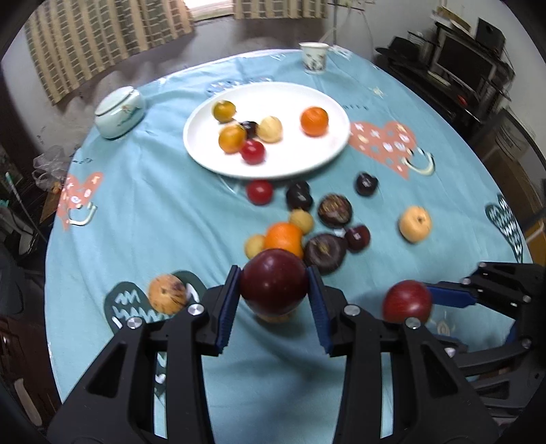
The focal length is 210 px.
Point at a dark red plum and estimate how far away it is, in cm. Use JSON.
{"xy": [274, 278], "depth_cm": 9.9}
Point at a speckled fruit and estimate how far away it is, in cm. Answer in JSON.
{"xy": [167, 294], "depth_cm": 17.4}
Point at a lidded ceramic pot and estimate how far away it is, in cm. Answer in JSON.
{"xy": [118, 111], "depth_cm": 31.3}
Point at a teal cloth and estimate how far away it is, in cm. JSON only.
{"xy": [154, 212], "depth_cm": 25.2}
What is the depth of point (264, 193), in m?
0.238
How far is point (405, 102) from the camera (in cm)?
36.0
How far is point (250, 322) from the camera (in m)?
0.184
